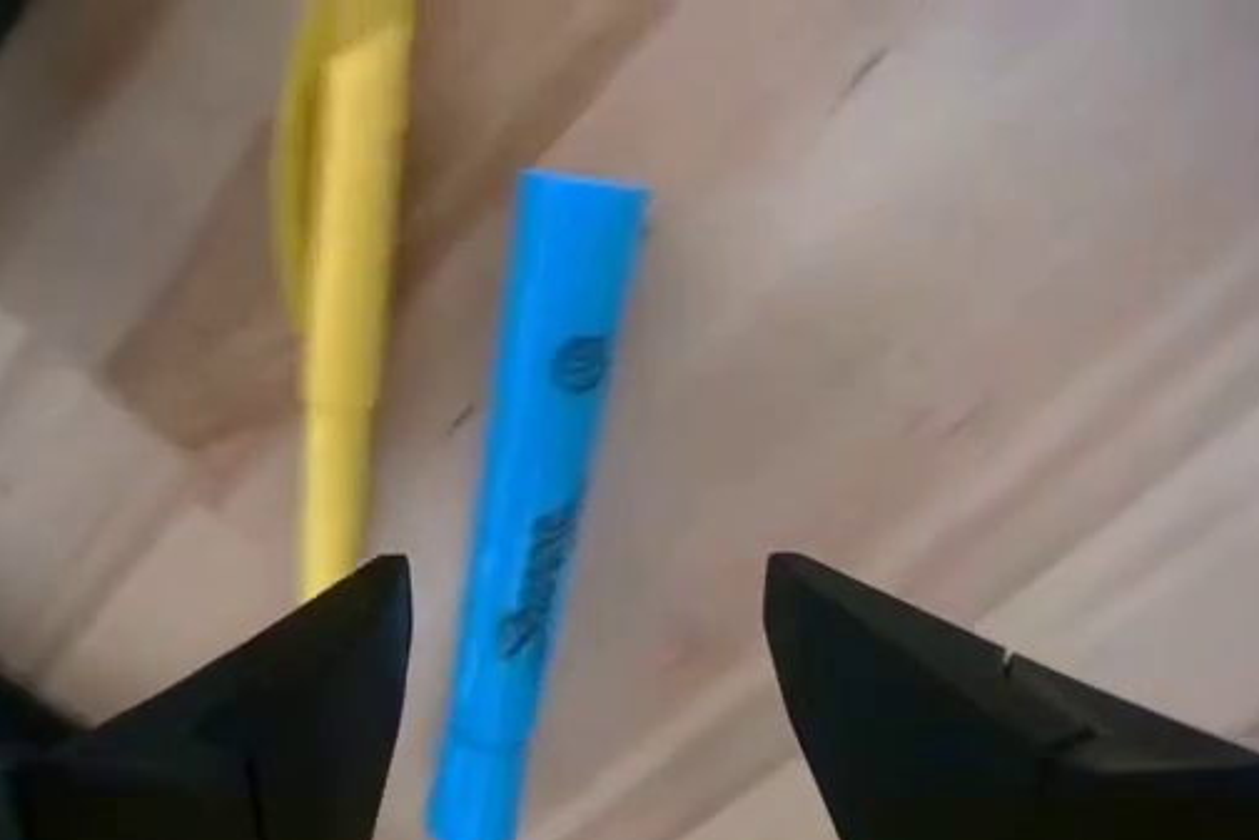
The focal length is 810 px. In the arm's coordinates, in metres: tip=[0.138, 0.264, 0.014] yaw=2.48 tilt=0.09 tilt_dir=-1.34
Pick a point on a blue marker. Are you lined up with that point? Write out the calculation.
Blue marker: at (537, 499)
Going straight down, the gripper lands at: (594, 514)
Offset right in the image ≈ -0.009 m
Offset up in the image ≈ 0.008 m
Image right, in the arm's axes = (cos(yaw), sin(yaw)) = (cos(2.48), sin(2.48)) = (-0.789, 0.614)
Image up, in the arm's axes = (-sin(yaw), cos(yaw)) = (-0.614, -0.789)
Move = offset right × image right + offset up × image up = -0.009 × (-0.789, 0.614) + 0.008 × (-0.614, -0.789) = (0.002, -0.012) m
New position = tip + move = (0.138, 0.264) + (0.002, -0.012) = (0.140, 0.252) m
Distance to move = √(0.002² + (-0.012)²) = 0.012 m
Lined up (within 0.02 m)? 0.012 < 0.02, so yes
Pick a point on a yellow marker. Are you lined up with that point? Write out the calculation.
Yellow marker: at (342, 350)
Going straight down, the gripper lands at: (594, 514)
Offset right in the image ≈ -0.038 m
Offset up in the image ≈ 0.030 m
Image right, in the arm's axes = (cos(yaw), sin(yaw)) = (cos(2.48), sin(2.48)) = (-0.789, 0.614)
Image up, in the arm's axes = (-sin(yaw), cos(yaw)) = (-0.614, -0.789)
Move = offset right × image right + offset up × image up = -0.038 × (-0.789, 0.614) + 0.030 × (-0.614, -0.789) = (0.012, -0.047) m
New position = tip + move = (0.138, 0.264) + (0.012, -0.047) = (0.150, 0.217) m
Distance to move = √(0.012² + (-0.047)²) = 0.049 m
Lined up (within 0.02 m)? 0.049 ≥ 0.02, so no
